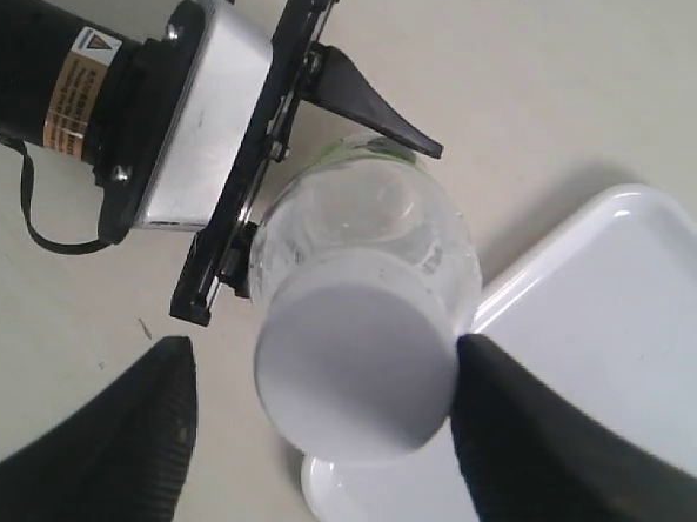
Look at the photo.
How far away does the label at [94, 48] sit from the point where this was shot? I need it in mm.
~235 mm.
Figure out whether the label at [94, 48] lies left or right of the hand.
Left.
wrist camera vertical offset from the gripper's centerline to the label at [94, 48]
I need it in mm.
Up 55 mm.
